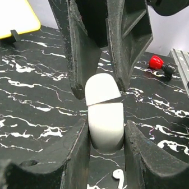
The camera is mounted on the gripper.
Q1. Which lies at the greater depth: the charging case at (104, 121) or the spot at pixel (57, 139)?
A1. spot at pixel (57, 139)

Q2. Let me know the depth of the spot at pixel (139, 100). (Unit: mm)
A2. 510

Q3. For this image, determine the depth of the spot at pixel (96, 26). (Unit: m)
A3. 0.193

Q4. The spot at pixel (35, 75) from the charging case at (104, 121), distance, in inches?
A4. 15.9

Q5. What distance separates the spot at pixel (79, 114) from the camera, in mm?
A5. 436

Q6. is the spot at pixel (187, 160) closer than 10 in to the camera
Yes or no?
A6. No

